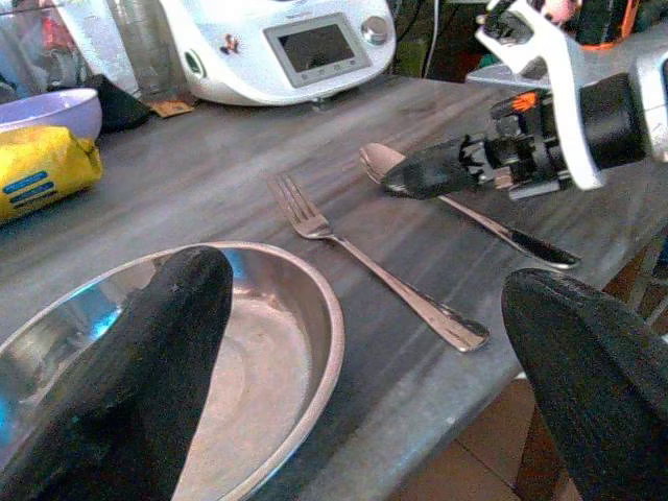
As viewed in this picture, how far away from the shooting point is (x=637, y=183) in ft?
0.933

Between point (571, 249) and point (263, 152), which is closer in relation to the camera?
point (571, 249)

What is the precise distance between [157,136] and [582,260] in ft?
1.541

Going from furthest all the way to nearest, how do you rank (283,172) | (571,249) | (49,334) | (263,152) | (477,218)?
(263,152) → (283,172) → (477,218) → (571,249) → (49,334)

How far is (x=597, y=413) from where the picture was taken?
2.65 inches

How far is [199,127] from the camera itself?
0.513 meters

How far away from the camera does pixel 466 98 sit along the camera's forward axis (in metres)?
0.476

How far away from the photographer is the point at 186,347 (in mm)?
73

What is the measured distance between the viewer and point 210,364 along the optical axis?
0.086m

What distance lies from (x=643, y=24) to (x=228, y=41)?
0.575m

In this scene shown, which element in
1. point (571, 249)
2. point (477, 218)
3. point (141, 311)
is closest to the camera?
point (141, 311)

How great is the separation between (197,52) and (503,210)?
0.380 metres

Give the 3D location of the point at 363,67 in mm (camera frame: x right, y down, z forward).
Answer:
(34, -227, 526)

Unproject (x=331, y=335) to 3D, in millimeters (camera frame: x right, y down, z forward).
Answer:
(-2, 36, 175)

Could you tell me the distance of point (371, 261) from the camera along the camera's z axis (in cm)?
24.9

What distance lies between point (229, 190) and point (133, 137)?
0.235m

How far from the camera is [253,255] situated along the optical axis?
0.229 metres

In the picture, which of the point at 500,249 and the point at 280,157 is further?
the point at 280,157

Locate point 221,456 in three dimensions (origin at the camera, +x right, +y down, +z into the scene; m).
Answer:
(-0.044, 0.080, 0.163)

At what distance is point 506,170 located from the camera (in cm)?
23.7

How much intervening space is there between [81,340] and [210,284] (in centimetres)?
15.9

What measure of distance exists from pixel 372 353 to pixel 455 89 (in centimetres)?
41.1

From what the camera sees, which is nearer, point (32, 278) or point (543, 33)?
point (543, 33)
